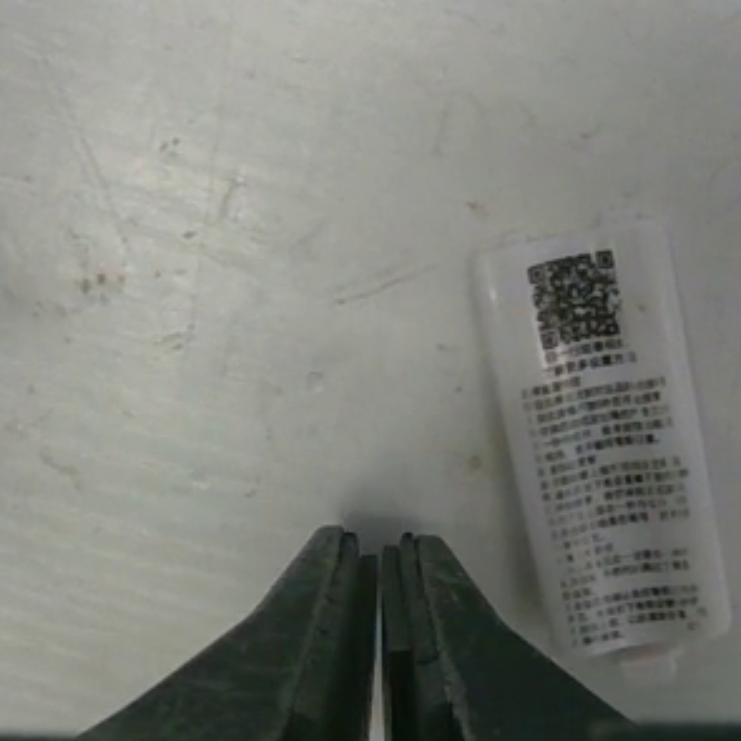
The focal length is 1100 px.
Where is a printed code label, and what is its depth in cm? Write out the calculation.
Pixel: (604, 443)
Opposite edges: (511, 463), (698, 428)
Size in the image = √((698 - 511)² + (463 - 428)²) = 190 px
True size ≈ 2.5 cm
Distance = focal length × true size / size in the image = 1100 × 2.5 / 190 = 14.5 cm
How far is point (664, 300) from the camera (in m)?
0.136
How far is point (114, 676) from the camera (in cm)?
16.6
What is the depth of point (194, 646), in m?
0.163
